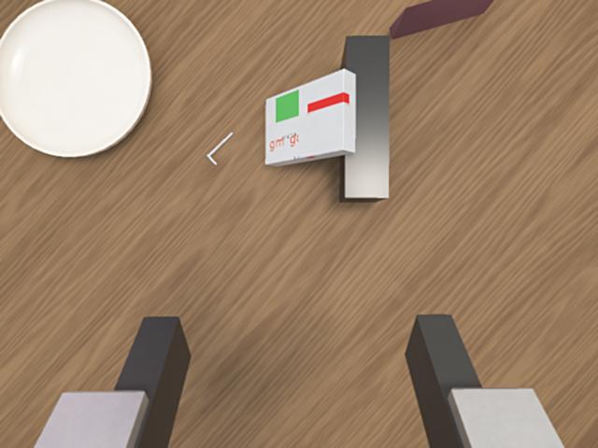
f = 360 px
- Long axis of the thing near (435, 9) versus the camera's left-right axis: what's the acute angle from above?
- ~15°.
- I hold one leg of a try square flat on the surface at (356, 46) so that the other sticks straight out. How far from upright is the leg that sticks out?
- ~0°.
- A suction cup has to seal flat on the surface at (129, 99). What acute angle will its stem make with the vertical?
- ~0°.
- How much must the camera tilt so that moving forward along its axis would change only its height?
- ~2°.
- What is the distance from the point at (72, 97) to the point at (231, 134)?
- ~16.3cm.
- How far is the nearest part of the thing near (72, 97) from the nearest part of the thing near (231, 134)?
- ~7.0cm.
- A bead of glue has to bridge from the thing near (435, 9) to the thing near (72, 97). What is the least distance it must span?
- ~23.3cm.
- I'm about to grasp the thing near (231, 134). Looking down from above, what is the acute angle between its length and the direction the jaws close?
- ~43°.
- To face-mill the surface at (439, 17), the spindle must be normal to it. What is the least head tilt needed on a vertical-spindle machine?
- ~90°.
